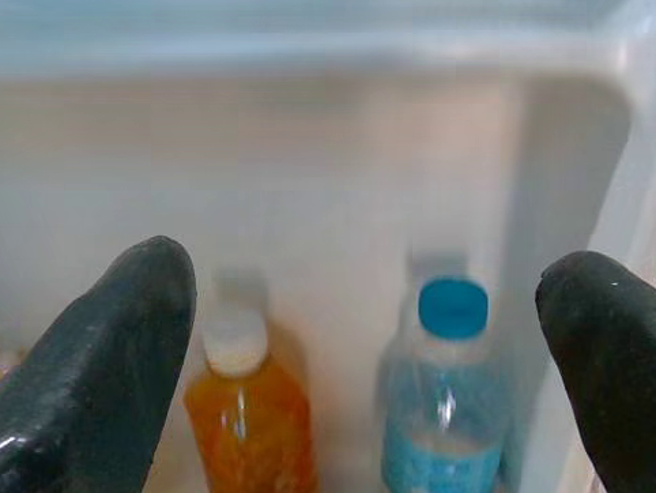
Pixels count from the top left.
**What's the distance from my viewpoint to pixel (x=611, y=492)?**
roughly 0.079 m

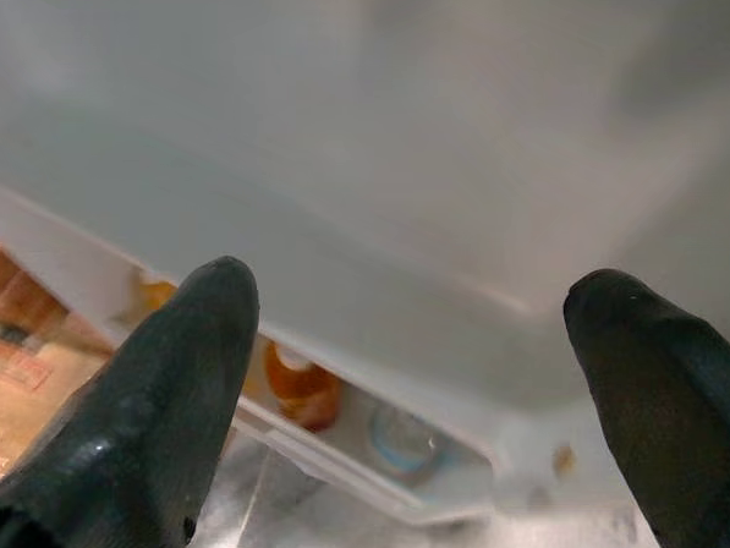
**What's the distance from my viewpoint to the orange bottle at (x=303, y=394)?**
roughly 0.384 m

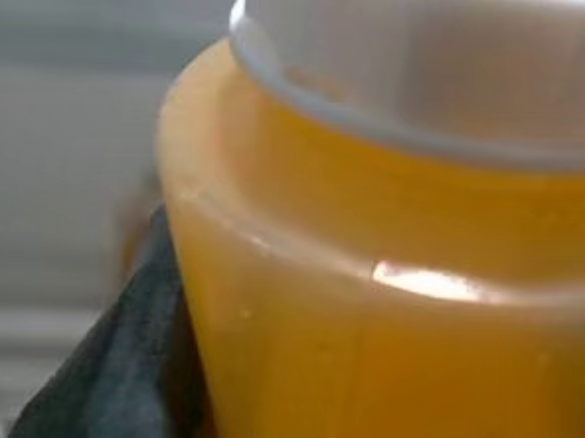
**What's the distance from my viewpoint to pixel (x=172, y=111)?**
roughly 0.071 m

